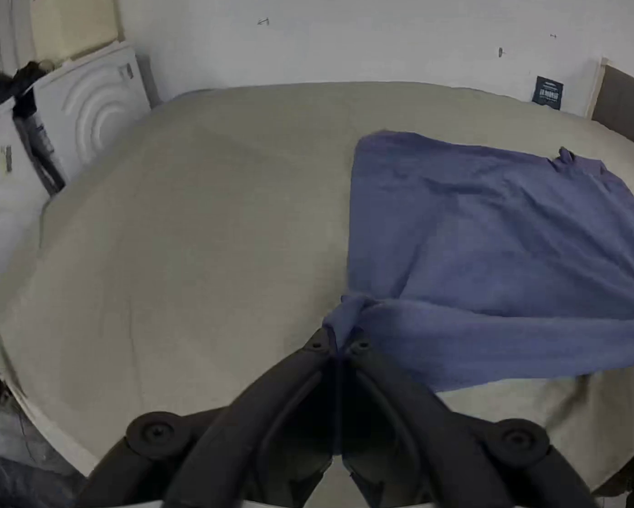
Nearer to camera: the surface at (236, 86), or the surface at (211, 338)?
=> the surface at (211, 338)
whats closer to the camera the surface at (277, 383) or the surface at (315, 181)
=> the surface at (277, 383)
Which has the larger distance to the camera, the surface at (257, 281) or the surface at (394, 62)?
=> the surface at (394, 62)
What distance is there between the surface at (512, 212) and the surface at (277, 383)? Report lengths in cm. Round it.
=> approx. 32 cm
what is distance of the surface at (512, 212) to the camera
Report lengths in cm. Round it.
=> approx. 25 cm
